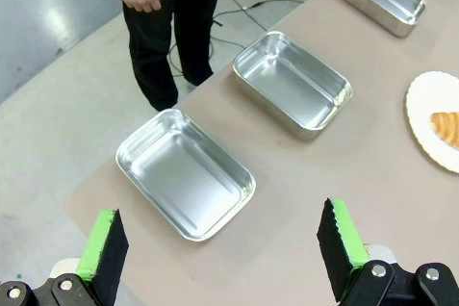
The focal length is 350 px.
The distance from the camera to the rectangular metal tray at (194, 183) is 52.5 cm.
